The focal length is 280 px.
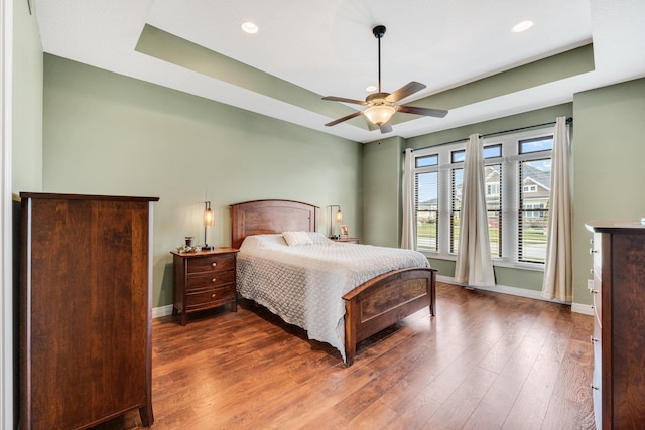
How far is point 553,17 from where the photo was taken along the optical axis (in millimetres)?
2588

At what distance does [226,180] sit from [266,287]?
5.39 ft

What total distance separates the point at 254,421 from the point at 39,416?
3.37 ft

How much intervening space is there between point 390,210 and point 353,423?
437 cm

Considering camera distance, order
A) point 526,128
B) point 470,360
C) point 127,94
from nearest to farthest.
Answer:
point 470,360, point 127,94, point 526,128

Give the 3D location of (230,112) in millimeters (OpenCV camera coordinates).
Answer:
(-1306, -1456, 3969)

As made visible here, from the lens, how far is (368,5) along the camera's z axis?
2.48 meters

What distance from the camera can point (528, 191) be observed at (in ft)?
14.0

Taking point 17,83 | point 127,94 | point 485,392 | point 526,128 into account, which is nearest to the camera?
point 17,83

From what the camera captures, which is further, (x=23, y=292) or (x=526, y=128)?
(x=526, y=128)

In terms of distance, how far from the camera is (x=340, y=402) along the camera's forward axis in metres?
1.86

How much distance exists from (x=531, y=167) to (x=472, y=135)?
3.25 feet

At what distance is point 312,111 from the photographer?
13.8 ft

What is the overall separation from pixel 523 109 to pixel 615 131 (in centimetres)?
112

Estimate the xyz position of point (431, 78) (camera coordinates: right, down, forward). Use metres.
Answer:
(1.47, -1.85, 3.78)

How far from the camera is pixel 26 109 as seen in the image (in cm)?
184

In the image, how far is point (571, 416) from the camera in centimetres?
173

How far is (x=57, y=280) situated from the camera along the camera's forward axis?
4.39 feet

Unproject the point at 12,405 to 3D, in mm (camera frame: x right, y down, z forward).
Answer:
(-1428, 877, 1291)

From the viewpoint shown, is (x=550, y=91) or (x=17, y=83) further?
(x=550, y=91)

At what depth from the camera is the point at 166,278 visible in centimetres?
342

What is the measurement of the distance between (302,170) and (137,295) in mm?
3656
